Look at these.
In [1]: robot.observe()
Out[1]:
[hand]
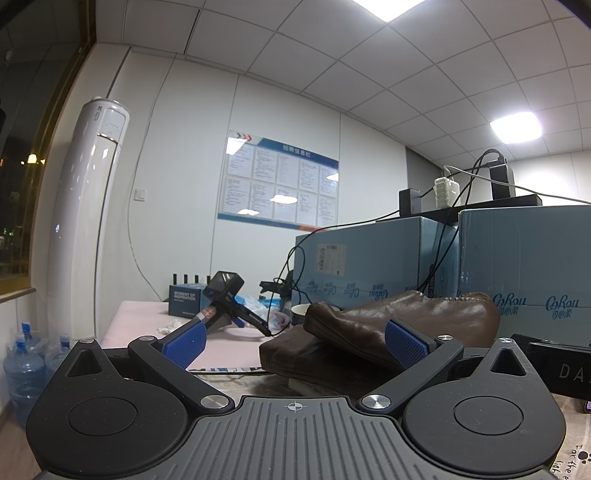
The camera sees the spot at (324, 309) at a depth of 0.26 metres.
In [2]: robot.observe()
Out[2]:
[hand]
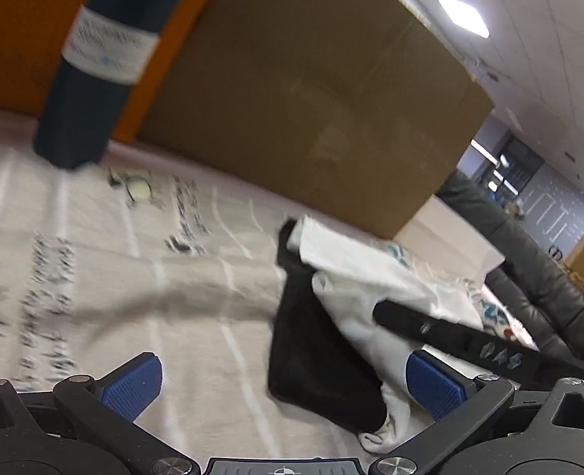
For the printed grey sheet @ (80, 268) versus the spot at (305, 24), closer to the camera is the printed grey sheet @ (80, 268).
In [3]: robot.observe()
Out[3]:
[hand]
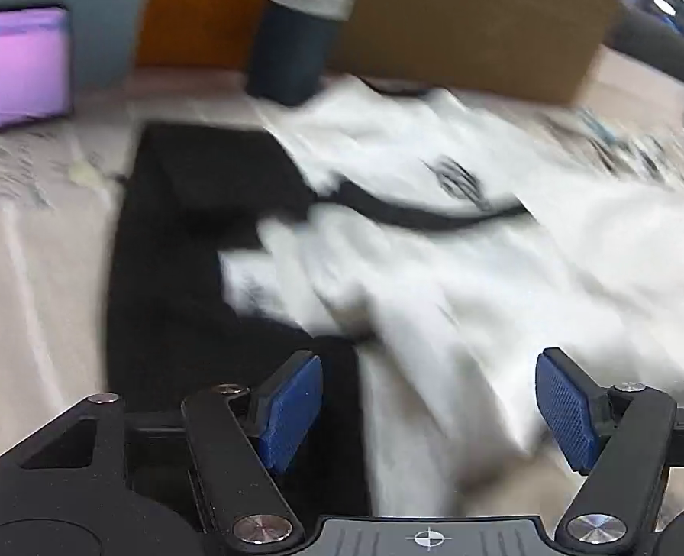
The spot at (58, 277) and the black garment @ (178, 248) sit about 0.05 metres from each other.
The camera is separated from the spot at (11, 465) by 0.08 metres.
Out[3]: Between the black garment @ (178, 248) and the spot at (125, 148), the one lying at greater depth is the spot at (125, 148).
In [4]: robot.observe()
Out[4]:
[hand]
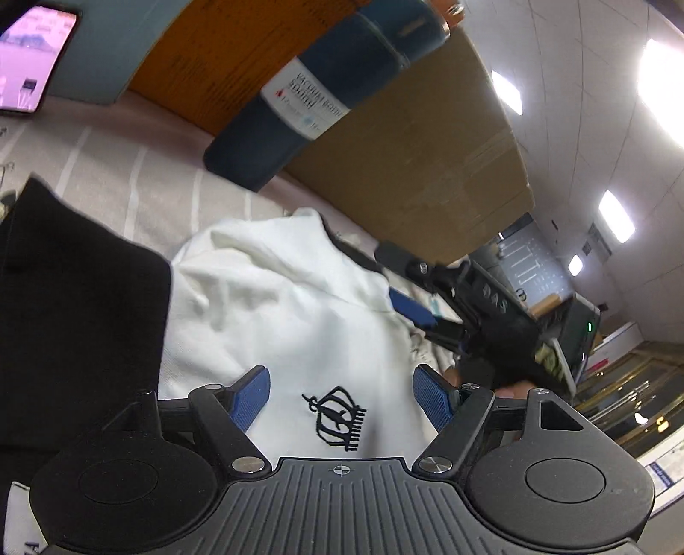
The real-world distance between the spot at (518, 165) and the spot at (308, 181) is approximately 0.32 metres.
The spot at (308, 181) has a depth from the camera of 0.36 metres.
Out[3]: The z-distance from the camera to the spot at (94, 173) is 0.27 metres.
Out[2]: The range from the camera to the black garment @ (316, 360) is 0.22 metres.
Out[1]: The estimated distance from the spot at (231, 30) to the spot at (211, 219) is 1.61 metres.
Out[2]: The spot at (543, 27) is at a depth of 2.60 metres.
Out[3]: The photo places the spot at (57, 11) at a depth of 0.29 metres.
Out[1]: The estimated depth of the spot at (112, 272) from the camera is 1.74 metres.
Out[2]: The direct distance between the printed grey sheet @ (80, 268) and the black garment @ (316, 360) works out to 0.14 metres.
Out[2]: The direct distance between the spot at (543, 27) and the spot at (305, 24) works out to 3.71 metres.
